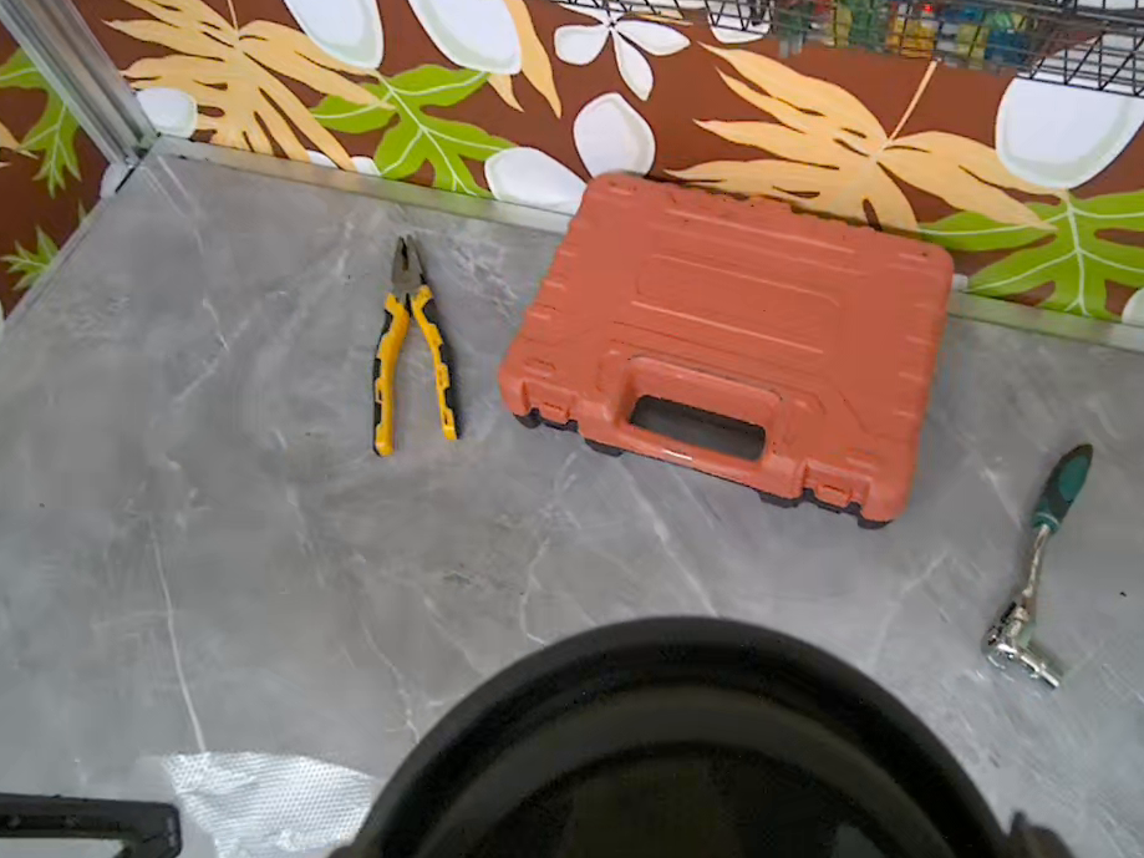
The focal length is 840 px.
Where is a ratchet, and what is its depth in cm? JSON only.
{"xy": [1037, 565], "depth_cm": 49.7}
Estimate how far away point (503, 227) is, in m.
0.675
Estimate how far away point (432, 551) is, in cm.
54.5
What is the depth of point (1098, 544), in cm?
52.0
